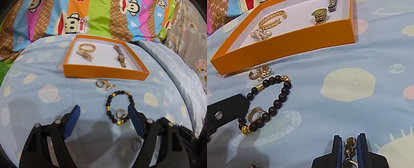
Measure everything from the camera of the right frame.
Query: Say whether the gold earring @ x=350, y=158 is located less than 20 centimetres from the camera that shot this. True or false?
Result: true
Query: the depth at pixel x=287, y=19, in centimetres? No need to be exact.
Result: The camera is 33 centimetres from pixel x=287, y=19.
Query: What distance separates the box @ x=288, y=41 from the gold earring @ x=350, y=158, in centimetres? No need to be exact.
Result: Approximately 15 centimetres.
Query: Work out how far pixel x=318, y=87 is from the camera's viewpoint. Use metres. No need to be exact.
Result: Its depth is about 0.17 metres.
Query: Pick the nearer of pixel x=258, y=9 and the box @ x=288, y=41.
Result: The box @ x=288, y=41 is the nearer one.
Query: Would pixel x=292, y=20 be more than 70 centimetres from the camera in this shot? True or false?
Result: false
